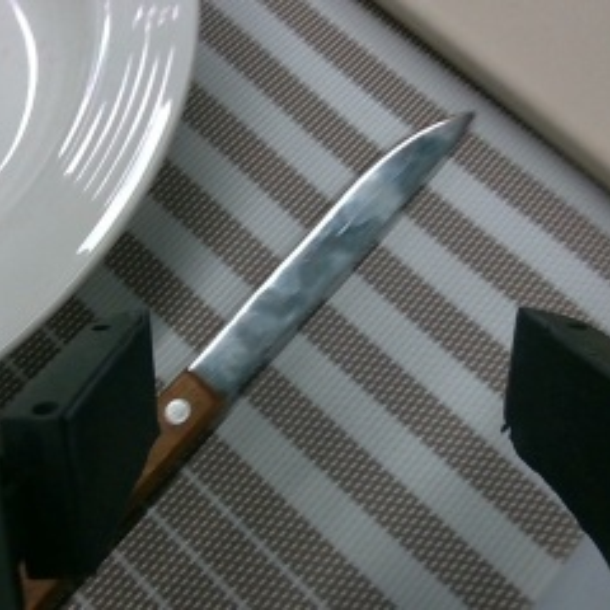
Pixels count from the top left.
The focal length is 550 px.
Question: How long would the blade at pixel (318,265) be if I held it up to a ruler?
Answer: 105 mm

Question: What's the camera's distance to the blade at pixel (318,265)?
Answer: 154 mm

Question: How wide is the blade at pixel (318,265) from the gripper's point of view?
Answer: 15 mm

